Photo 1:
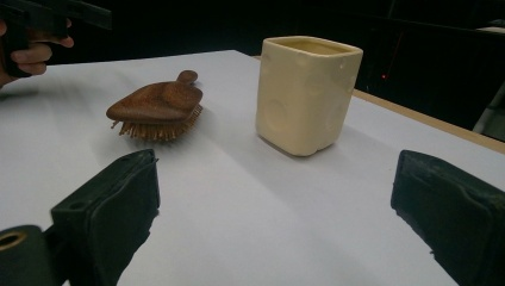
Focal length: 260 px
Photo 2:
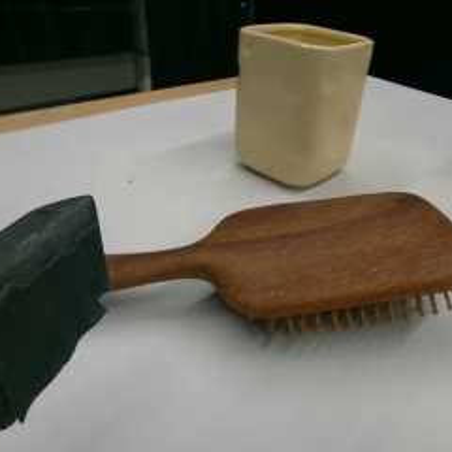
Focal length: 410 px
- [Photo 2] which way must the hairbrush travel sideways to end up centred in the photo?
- left
